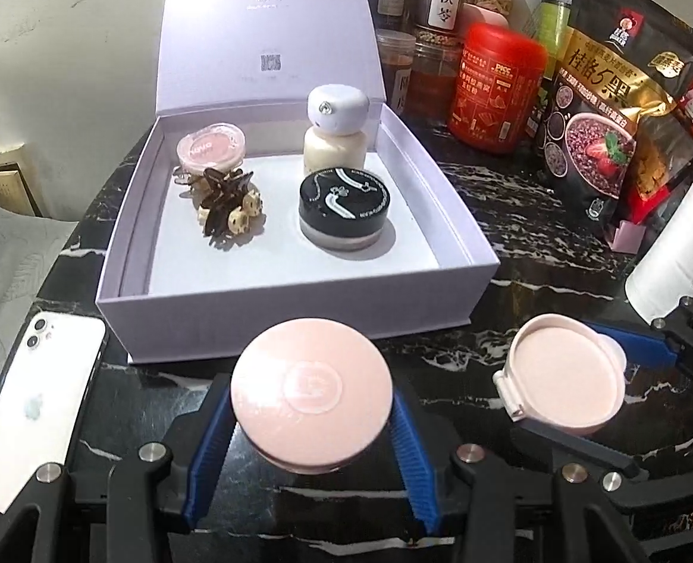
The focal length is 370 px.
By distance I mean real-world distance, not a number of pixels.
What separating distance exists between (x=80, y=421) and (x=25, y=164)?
798 millimetres

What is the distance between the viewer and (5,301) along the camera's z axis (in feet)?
1.58

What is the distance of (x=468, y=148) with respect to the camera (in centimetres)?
41.9

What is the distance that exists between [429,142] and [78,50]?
24.49 inches

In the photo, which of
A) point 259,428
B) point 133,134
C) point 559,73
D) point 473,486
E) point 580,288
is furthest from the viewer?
point 133,134

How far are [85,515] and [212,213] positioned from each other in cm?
22.5

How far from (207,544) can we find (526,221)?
37.1 centimetres

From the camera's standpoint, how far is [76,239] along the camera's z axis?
0.25 m

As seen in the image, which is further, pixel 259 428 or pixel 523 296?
pixel 523 296

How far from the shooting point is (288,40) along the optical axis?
307 millimetres

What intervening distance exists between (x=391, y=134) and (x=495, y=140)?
15.7cm

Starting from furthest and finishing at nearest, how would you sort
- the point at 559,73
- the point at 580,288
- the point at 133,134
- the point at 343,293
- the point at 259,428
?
the point at 133,134
the point at 559,73
the point at 580,288
the point at 343,293
the point at 259,428

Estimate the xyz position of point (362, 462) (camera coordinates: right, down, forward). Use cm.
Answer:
(1.0, 9.6, 17.7)

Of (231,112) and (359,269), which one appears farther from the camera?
(231,112)

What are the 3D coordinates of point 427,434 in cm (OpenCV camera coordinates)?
(2.2, 4.0, 8.9)

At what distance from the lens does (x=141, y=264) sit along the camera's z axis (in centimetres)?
22.4

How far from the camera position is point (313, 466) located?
0.307 feet

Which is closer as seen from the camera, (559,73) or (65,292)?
(65,292)

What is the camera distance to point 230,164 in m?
0.26

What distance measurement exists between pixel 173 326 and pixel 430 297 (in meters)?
0.14

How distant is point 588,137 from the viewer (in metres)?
0.31

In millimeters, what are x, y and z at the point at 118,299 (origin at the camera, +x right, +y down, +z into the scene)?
(-111, 9, 153)

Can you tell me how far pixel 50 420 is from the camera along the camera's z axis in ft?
0.49
